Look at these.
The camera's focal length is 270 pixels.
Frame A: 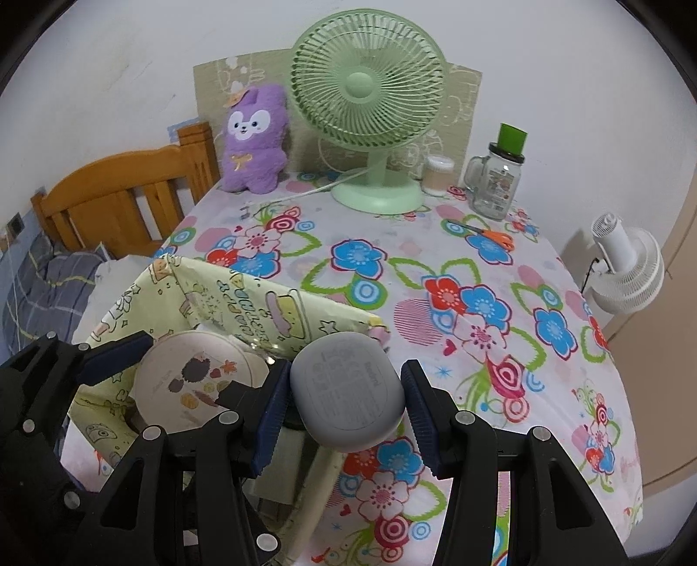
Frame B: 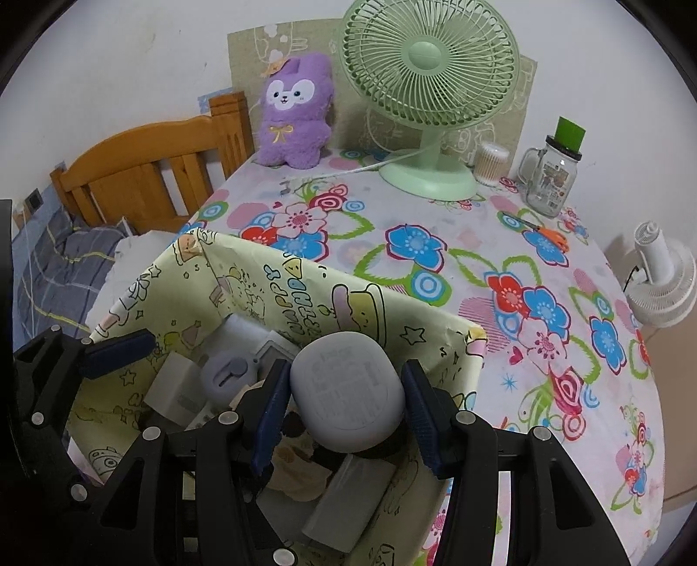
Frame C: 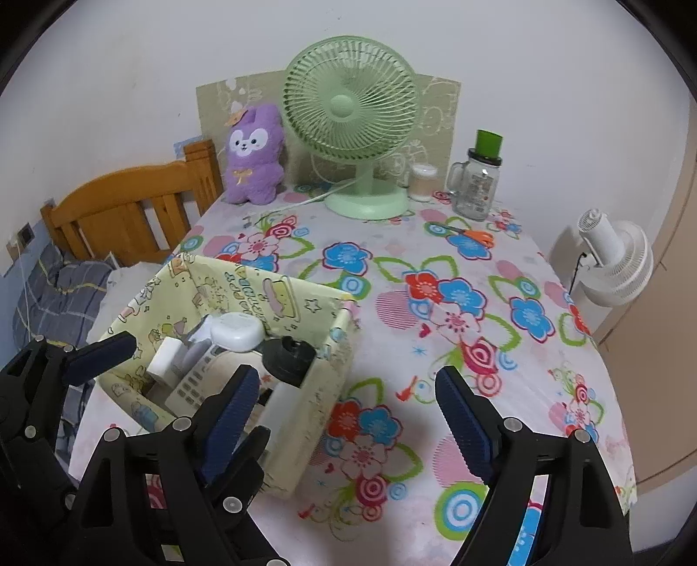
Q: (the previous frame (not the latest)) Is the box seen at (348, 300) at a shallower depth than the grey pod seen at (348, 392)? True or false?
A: False
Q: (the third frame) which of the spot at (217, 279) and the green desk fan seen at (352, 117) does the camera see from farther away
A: The green desk fan seen at (352, 117)
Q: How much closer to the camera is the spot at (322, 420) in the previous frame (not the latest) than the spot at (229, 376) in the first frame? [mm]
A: 35 mm
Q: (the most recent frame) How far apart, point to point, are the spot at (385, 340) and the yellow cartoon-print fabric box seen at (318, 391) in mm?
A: Approximately 149 mm
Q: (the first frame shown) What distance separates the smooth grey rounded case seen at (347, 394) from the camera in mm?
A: Approximately 100 mm
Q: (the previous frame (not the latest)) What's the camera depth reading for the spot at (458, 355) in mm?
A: Approximately 120 mm
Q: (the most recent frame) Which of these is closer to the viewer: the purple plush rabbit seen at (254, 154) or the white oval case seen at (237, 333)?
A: The white oval case
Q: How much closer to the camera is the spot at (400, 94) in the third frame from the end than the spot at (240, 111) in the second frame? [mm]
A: 152 mm
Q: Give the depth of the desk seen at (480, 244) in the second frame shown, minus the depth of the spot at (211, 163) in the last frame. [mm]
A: -217 mm
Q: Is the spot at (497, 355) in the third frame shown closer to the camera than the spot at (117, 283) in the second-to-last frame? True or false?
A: True
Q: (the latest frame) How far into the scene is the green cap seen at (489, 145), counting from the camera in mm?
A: Approximately 386 mm
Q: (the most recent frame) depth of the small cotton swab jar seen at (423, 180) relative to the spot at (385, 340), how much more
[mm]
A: Approximately 222 mm
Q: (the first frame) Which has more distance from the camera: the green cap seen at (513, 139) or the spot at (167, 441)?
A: The green cap seen at (513, 139)
